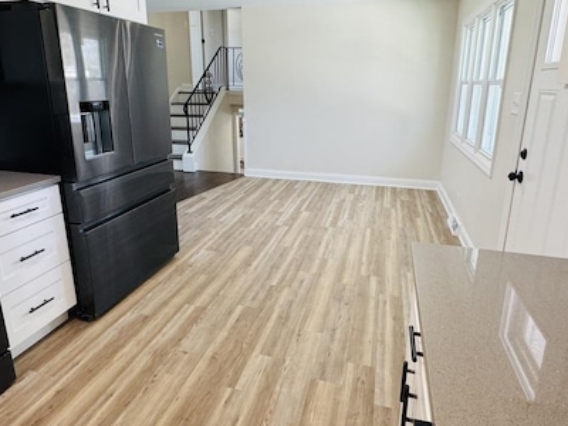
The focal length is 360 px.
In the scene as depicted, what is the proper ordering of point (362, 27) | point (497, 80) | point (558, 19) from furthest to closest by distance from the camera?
point (362, 27), point (497, 80), point (558, 19)

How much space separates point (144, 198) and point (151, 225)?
0.21m

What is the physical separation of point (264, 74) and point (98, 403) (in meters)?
4.56

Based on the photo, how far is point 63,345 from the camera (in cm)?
217

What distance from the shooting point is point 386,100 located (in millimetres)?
4913

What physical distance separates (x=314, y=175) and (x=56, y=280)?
13.0 feet

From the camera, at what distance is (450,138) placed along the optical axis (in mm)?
4491

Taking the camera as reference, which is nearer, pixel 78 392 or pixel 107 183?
pixel 78 392

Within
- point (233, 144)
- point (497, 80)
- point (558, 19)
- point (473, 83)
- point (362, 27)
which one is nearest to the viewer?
point (558, 19)

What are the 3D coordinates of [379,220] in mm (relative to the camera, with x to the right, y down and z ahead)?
(1060, 55, 4026)

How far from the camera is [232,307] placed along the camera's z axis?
252 cm

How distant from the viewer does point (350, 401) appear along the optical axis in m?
1.82

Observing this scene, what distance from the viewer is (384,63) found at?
4766 mm

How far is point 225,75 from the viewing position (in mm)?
7610

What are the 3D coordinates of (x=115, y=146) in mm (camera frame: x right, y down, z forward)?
(-1038, -424, 2235)

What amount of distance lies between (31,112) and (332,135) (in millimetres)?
3975

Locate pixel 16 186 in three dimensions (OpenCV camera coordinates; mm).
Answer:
(-1330, -145, 1831)

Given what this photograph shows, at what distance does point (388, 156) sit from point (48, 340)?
14.4ft

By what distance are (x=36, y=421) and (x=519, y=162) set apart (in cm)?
280

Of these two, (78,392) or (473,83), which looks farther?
(473,83)

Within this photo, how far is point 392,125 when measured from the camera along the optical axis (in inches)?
197

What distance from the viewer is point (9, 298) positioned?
190 cm

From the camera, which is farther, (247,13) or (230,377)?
(247,13)
